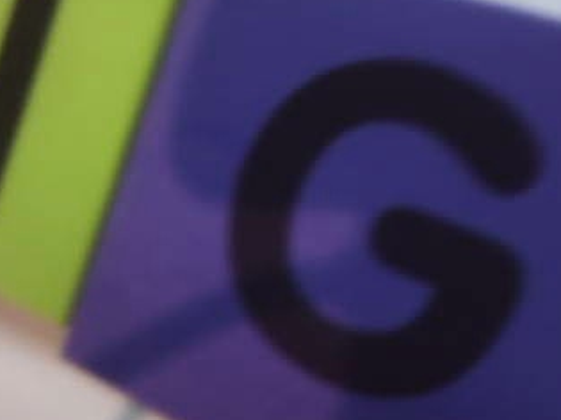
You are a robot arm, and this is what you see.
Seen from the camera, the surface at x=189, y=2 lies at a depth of 85 mm.
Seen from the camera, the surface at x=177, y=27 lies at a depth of 86 mm.
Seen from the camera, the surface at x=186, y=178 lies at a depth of 84 mm.
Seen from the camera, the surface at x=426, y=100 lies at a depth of 74 mm.
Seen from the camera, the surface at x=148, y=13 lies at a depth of 87 mm.
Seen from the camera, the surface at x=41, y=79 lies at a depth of 92 mm.
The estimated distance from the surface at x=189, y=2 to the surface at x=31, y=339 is 91 mm.
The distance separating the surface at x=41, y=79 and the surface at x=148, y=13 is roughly 15 mm.
